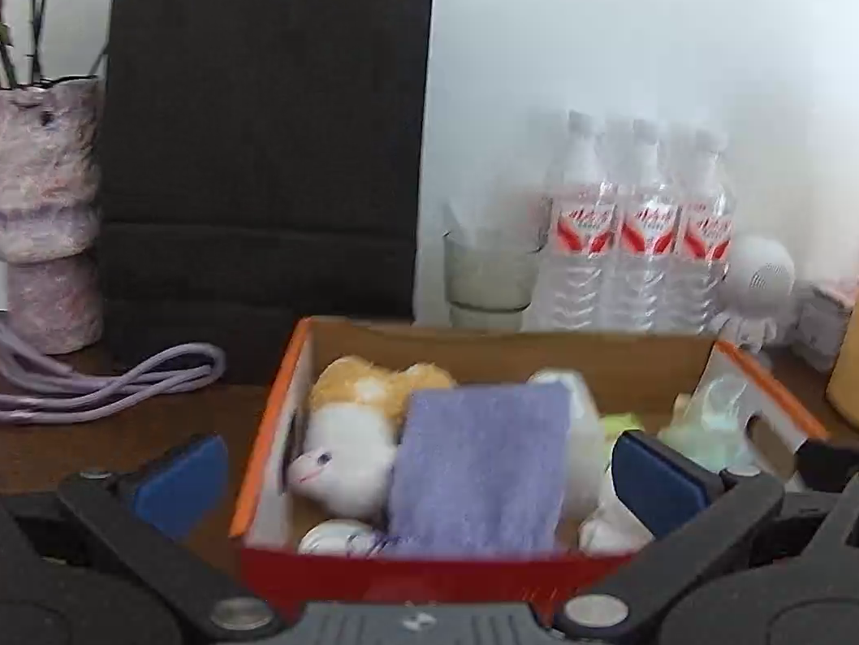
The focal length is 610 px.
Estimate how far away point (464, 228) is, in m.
0.561
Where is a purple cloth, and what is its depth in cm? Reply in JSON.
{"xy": [479, 474], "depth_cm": 31.0}
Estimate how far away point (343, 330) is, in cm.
43.1
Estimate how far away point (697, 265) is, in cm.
52.6
